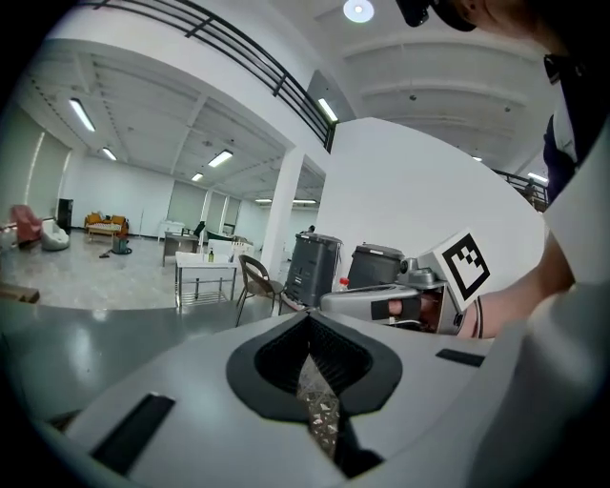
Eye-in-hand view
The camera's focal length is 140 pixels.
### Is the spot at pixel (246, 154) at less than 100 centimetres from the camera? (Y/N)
N

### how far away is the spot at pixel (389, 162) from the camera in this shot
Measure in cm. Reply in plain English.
From where the picture was taken, the spot at pixel (389, 162) is about 200 centimetres away.

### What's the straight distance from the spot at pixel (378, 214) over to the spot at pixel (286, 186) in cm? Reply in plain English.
Straight-line distance, the spot at pixel (378, 214) to the spot at pixel (286, 186): 146 centimetres.

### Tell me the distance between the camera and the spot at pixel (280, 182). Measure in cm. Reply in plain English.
Looking through the camera, the spot at pixel (280, 182) is about 201 centimetres away.

